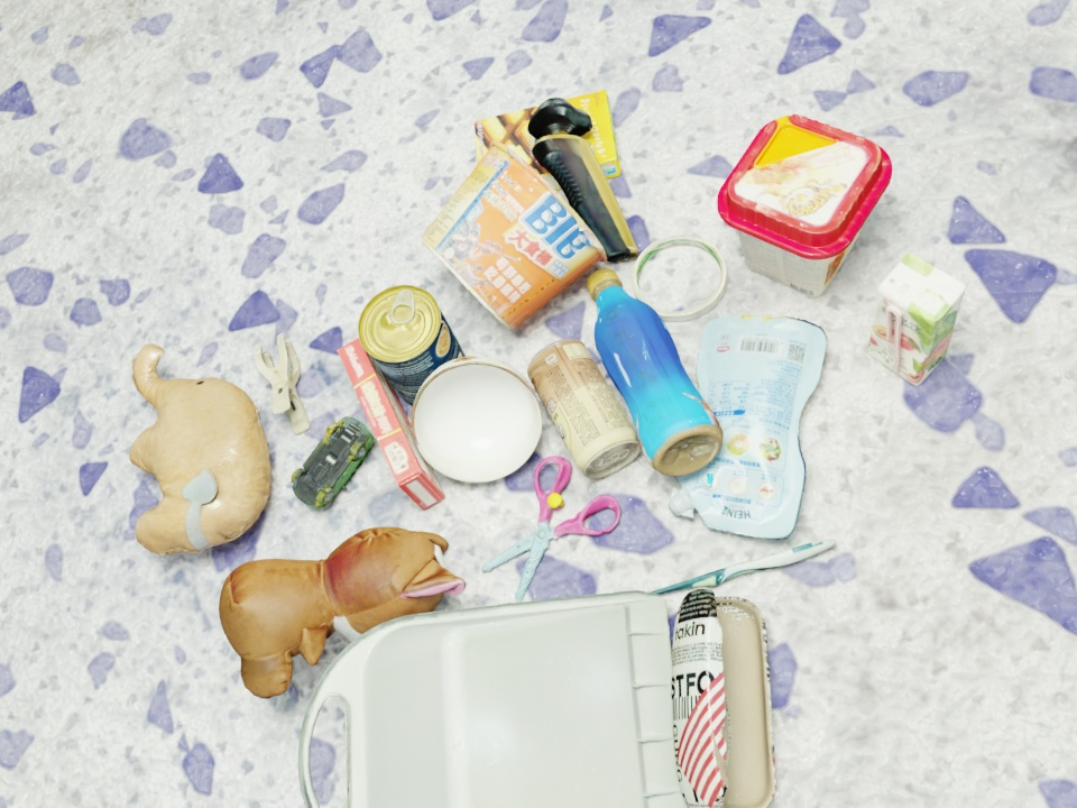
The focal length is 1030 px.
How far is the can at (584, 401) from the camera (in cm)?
89.8
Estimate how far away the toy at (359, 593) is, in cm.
85.7
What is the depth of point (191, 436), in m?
0.94
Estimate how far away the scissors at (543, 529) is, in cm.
88.5
